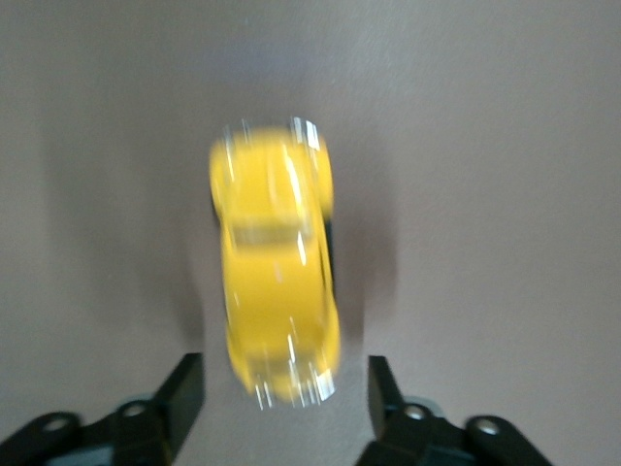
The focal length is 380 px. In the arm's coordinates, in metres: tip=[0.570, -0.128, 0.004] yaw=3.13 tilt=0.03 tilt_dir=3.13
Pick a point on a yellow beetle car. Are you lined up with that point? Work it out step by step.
Yellow beetle car: pixel (270, 174)
Going straight down, the gripper lands at: (288, 371)
Offset right in the image ≈ -0.003 m
Offset up in the image ≈ 0.084 m
Image right, in the arm's axes = (cos(yaw), sin(yaw)) = (cos(3.13), sin(3.13)) = (-1.000, 0.012)
Image up, in the arm's axes = (-sin(yaw), cos(yaw)) = (-0.012, -1.000)
Move = offset right * image right + offset up * image up = -0.003 * (-1.000, 0.012) + 0.084 * (-0.012, -1.000) = (0.002, -0.084) m
New position = tip + move = (0.570, -0.128) + (0.002, -0.084) = (0.572, -0.212) m
Length of the move = sqrt(0.002^2 + (-0.084)^2) = 0.084 m
Lined up (within 0.02 m)? 0.084 >= 0.02, so no
